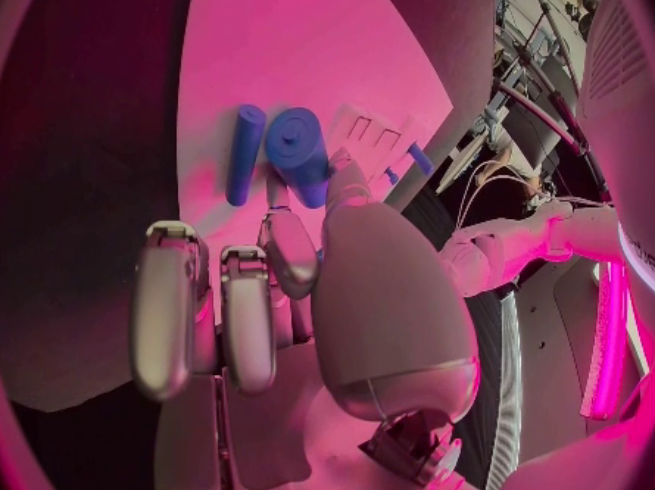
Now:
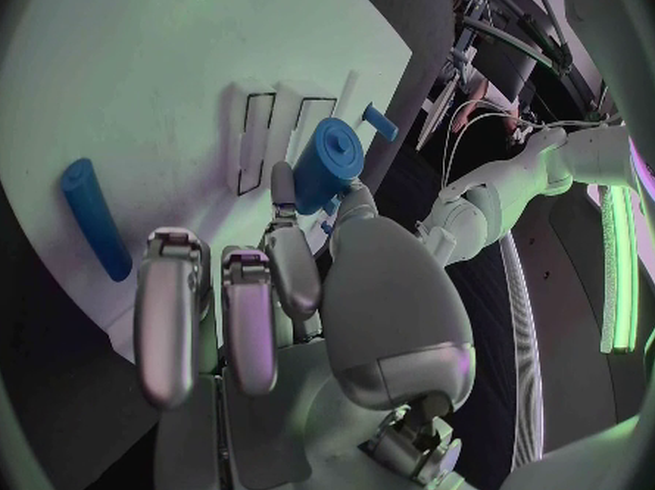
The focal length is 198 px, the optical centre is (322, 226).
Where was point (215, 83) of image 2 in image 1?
[341, 97]
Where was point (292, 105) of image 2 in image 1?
[378, 130]
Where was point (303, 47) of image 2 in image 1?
[389, 92]
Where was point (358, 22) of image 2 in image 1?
[423, 82]
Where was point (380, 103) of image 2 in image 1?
[421, 143]
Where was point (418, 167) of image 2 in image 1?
[436, 210]
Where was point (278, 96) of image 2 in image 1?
[372, 121]
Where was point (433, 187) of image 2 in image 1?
[446, 232]
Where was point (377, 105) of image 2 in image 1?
[420, 144]
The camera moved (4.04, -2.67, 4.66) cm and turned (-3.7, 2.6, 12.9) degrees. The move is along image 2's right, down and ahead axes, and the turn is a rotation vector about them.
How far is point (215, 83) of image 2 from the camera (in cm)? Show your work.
Match in image 1: (341, 97)
Lens distortion: too large to triangulate
Depth by eye ~ 7.7 cm
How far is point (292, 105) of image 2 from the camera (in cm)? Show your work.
Match in image 1: (378, 130)
Lens distortion: too large to triangulate
Depth by eye ~ 10.6 cm
